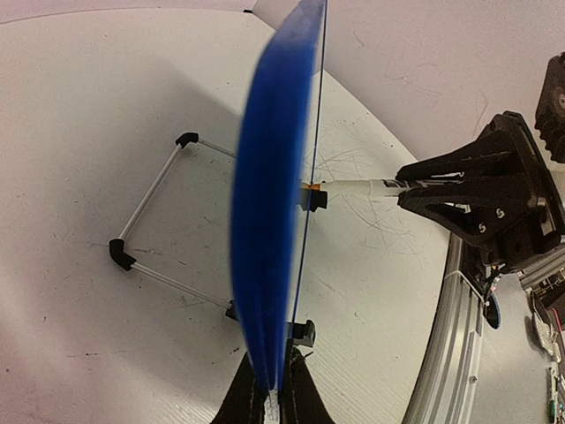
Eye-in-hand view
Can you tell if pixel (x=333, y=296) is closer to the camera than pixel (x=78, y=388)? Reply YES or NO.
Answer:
NO
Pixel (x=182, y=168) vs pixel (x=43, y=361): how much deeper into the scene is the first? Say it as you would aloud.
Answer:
fifteen centimetres
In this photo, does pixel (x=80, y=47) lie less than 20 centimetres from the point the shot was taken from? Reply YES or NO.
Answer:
NO
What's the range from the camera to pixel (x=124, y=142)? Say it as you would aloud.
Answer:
twenty-six centimetres
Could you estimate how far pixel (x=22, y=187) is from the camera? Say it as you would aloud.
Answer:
eighteen centimetres
